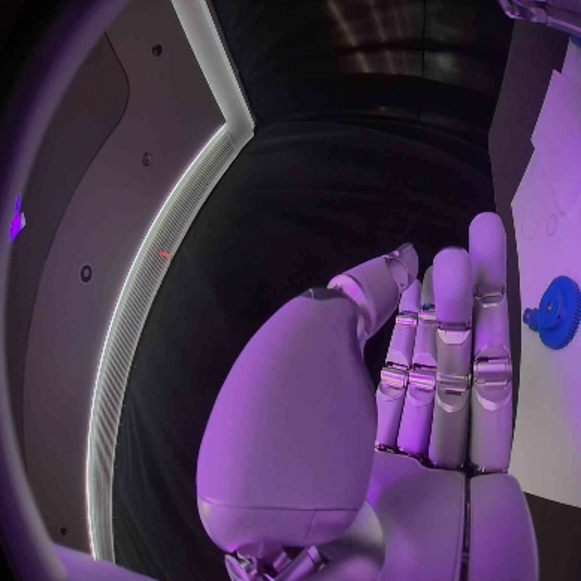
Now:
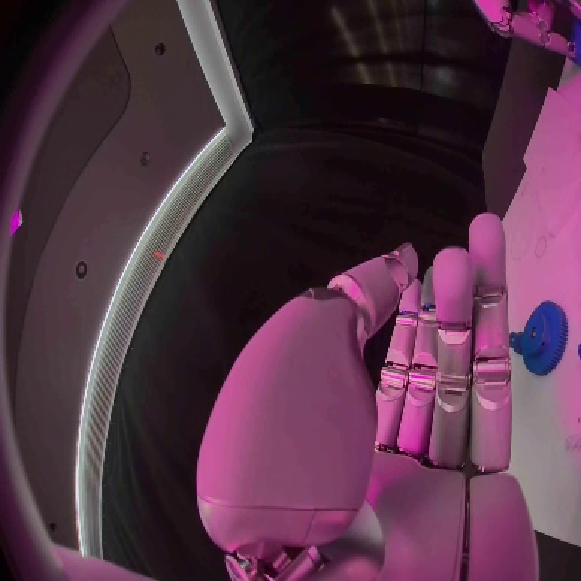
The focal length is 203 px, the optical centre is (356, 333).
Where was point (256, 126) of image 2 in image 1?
[256, 121]
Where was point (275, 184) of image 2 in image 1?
[278, 176]
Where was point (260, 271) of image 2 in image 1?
[266, 263]
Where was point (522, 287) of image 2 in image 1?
[534, 265]
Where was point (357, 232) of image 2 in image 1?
[363, 220]
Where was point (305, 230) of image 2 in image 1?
[310, 221]
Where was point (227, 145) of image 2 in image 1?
[228, 141]
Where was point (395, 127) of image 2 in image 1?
[397, 115]
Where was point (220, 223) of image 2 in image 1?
[224, 218]
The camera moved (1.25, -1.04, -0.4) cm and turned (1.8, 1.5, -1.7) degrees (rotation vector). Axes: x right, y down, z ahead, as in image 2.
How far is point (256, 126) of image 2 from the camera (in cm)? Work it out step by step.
Same point in image 1: (256, 121)
Lens distortion: too large to triangulate
Depth by eye ≈ 97.1 cm
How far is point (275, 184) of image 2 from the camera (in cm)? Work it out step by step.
Same point in image 1: (278, 176)
Lens distortion: too large to triangulate
Depth by eye ≈ 84.7 cm
